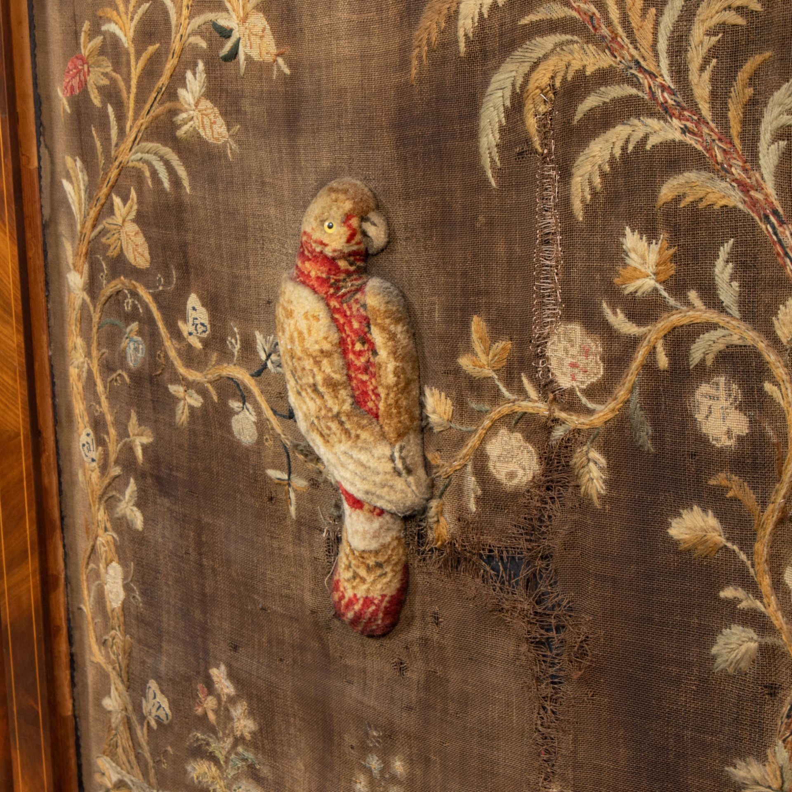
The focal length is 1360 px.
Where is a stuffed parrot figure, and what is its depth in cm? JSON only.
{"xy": [356, 397], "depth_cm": 67.7}
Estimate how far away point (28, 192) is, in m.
0.85
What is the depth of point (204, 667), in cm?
81.5
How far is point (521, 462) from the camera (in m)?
0.64
